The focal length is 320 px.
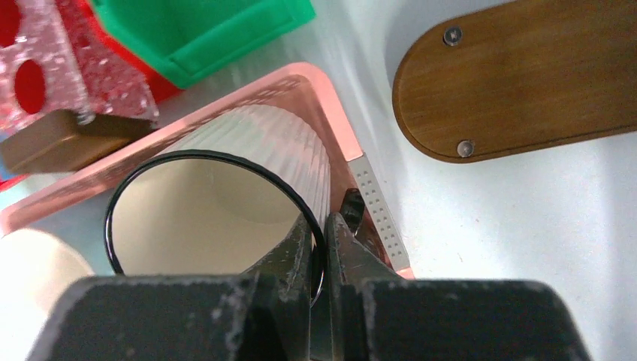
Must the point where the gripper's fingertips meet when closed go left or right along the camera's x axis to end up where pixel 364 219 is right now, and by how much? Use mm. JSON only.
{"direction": "right", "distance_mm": 29}

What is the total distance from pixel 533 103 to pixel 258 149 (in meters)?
0.196

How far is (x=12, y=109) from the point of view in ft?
0.652

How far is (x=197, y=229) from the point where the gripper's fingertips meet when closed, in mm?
69

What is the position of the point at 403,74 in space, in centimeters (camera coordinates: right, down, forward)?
(5.7, -7.5, 22.6)

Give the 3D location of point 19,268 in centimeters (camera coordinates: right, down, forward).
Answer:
(-21.9, 6.3, 23.3)

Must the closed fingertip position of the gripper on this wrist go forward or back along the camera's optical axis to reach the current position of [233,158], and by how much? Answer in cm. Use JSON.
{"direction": "back", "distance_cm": 3.4}

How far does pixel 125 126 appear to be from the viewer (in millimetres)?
218

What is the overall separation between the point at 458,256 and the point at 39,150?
0.312 meters

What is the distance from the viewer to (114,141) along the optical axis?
8.29 inches

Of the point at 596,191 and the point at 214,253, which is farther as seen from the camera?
the point at 596,191

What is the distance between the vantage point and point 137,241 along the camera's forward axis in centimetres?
13.8

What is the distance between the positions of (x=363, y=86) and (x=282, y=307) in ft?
0.781

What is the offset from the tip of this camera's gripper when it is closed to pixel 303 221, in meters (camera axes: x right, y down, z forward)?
(-0.006, -0.002, -0.023)

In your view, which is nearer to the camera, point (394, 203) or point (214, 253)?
point (214, 253)

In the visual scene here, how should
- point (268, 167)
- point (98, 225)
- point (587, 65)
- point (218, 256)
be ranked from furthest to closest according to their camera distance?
1. point (98, 225)
2. point (587, 65)
3. point (218, 256)
4. point (268, 167)

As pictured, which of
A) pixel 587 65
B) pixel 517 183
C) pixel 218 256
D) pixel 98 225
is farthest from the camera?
pixel 517 183

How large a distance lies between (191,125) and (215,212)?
6.2 centimetres

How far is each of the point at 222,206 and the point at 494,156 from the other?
18.9 cm

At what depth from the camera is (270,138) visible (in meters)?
0.138

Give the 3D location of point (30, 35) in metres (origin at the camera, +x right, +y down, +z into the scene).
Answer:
(-0.174, -0.088, 0.192)

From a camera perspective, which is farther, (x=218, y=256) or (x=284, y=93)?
(x=284, y=93)

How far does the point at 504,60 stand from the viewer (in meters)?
0.213

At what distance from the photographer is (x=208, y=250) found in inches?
6.70

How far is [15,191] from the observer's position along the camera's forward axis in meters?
0.351

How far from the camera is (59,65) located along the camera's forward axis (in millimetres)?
191

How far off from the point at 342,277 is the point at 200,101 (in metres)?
0.252
